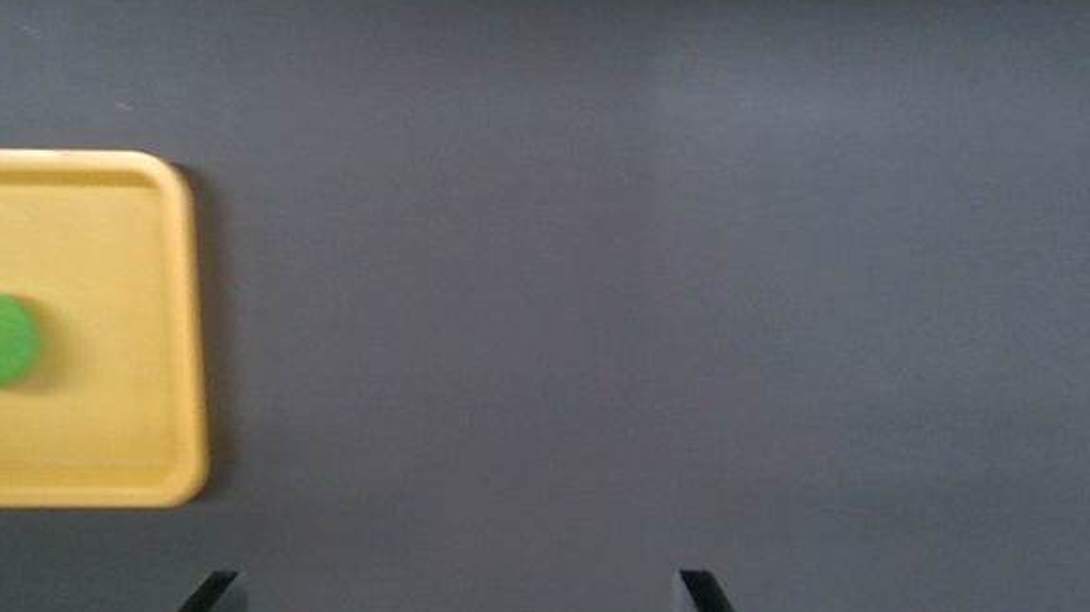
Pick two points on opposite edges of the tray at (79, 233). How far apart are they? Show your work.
Real size: about 27.0 cm
Edge pixels: (47, 151), (47, 505)
Apparent size = 505 - 151 = 354 px
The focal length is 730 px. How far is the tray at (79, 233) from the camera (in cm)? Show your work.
Distance = focal length * real size / apparent size = 730 * 27.0 / 354 = 55.7 cm
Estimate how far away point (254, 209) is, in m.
0.549
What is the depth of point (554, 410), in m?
0.583
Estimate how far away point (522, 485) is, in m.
0.593
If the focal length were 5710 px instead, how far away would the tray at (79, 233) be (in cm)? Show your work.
Distance = focal length * real size / apparent size = 5710 * 27.0 / 354 = 435.5 cm
